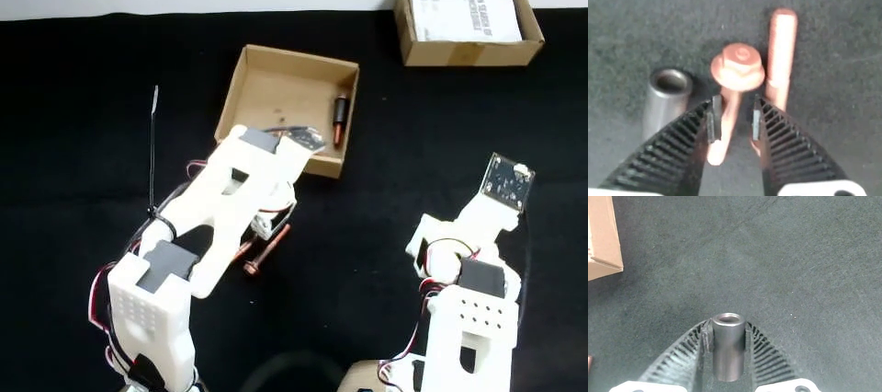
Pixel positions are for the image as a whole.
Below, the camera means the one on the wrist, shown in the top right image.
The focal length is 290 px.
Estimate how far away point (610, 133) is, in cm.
14.9
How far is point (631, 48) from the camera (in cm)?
11.9
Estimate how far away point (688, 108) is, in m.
0.140
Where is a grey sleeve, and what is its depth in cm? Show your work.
Pixel: (667, 99)
Opposite edges: (645, 102), (686, 108)
Apparent size = √((686 − 645)² + (108 − 102)²) = 41 px
True size ≈ 1.7 cm
Distance = focal length × true size / apparent size = 290 × 1.7 / 41 = 12.0 cm
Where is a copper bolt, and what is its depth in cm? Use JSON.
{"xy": [737, 68], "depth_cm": 11.6}
